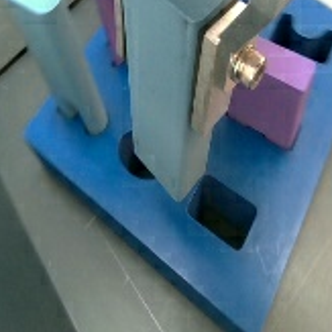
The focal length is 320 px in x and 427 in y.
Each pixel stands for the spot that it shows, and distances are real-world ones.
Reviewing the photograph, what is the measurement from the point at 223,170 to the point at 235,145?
0.019 metres

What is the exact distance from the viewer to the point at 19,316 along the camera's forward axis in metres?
0.227

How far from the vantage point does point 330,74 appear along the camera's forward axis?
10.35 inches

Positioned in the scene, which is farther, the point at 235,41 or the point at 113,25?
the point at 113,25

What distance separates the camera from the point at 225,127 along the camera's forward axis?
0.851 feet

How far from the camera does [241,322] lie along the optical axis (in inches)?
8.05

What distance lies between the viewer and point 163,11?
0.118m

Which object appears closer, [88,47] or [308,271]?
[308,271]

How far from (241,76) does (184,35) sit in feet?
0.079

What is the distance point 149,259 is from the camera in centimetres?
26.3

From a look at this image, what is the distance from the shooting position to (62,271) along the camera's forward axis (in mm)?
286

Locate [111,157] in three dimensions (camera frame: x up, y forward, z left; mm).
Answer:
(5, 264, 46)

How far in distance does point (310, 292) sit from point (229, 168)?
9.4cm

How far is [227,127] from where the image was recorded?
10.20 inches

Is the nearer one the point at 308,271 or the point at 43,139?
the point at 308,271

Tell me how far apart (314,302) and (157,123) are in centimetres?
17.0

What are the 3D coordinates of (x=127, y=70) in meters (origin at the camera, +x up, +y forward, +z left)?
(0.069, 0.299, 0.037)

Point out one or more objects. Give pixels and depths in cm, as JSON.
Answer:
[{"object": "pale blue legged block", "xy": [56, 45], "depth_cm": 20.8}, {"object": "pink block", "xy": [273, 94], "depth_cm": 21.6}]
